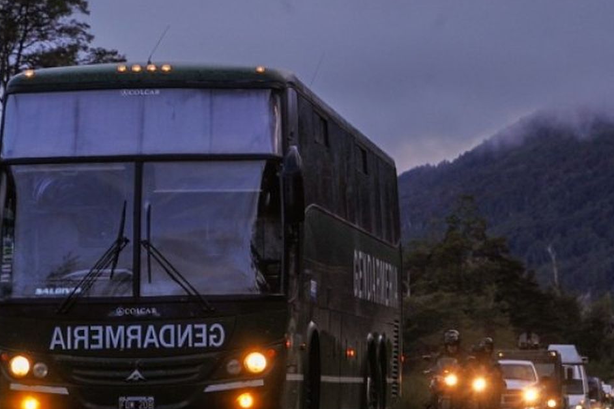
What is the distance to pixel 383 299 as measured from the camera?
79.4 feet

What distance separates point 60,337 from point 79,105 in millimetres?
2269

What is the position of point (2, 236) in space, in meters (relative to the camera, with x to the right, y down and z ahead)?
(-2.88, 0.30, 17.15)

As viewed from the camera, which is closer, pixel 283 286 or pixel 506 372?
pixel 283 286

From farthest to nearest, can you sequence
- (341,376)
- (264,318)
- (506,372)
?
1. (506,372)
2. (341,376)
3. (264,318)

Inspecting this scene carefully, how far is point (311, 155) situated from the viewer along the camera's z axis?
61.4ft

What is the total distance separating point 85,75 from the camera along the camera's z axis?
17.6 meters

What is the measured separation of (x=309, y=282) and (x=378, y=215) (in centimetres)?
617

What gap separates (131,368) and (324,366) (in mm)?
2913

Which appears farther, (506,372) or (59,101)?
(506,372)

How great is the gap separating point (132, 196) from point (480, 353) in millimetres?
15224

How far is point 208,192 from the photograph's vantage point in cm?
1703

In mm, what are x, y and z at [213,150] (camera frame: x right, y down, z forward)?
(-889, -511, 17140)

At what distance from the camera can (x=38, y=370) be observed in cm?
1702

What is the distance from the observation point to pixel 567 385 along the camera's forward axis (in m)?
54.5

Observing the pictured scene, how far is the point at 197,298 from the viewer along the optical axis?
16788mm

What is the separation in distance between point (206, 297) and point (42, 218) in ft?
5.83

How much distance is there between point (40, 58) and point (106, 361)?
30775 millimetres

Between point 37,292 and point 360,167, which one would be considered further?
point 360,167

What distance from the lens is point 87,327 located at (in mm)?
16881

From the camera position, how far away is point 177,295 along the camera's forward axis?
16.8 meters

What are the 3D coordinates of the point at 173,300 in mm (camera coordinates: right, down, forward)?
(-1242, 896, 16810)

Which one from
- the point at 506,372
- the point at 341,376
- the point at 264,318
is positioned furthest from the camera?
the point at 506,372
